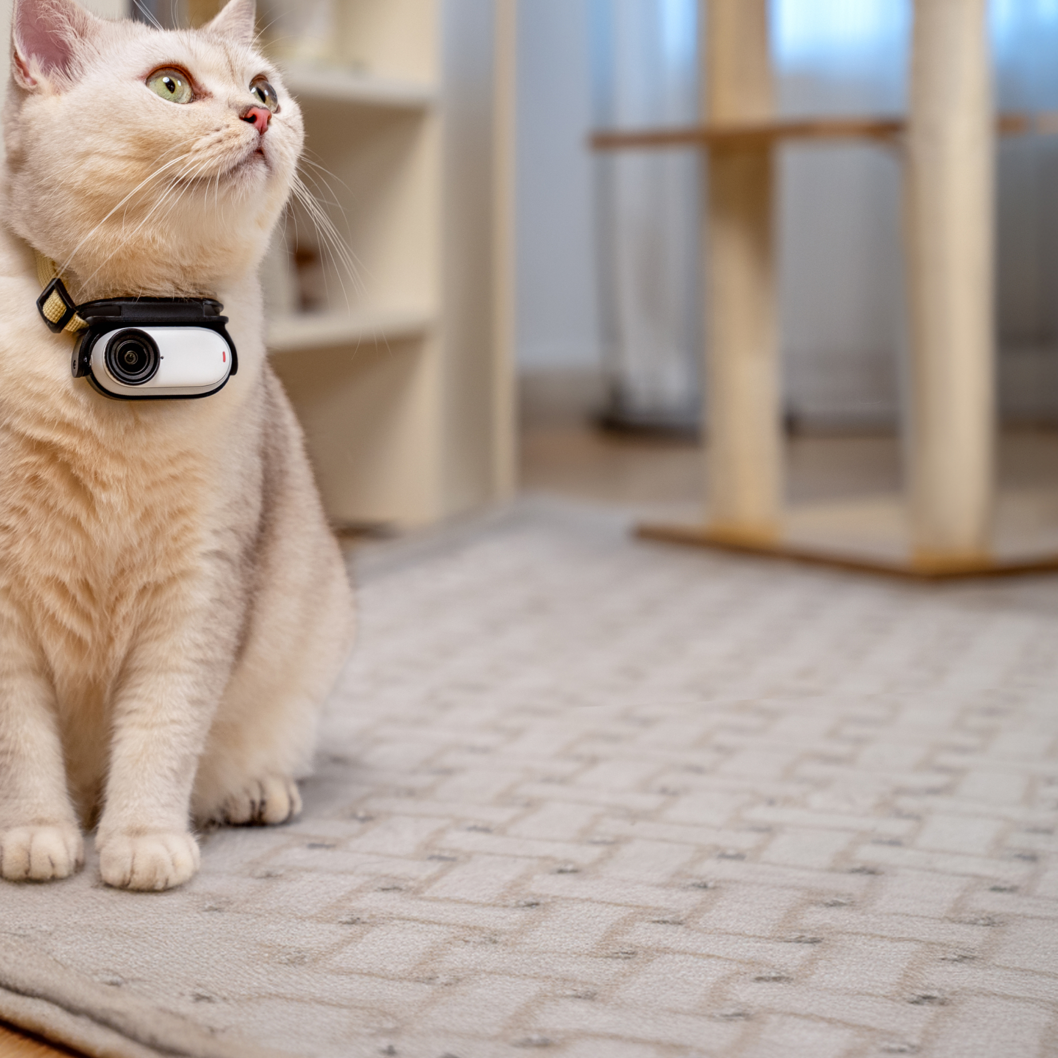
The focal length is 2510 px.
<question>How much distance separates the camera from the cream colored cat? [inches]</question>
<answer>40.7 in</answer>
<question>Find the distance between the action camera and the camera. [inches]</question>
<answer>39.9 in</answer>
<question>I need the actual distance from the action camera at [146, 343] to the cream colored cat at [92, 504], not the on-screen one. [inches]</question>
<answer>2.8 in</answer>
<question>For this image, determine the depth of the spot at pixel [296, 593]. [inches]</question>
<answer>43.7 in</answer>
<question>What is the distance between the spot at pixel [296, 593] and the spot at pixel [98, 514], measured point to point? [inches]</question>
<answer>4.6 in</answer>
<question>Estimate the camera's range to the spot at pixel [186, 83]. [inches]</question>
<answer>40.1 in</answer>
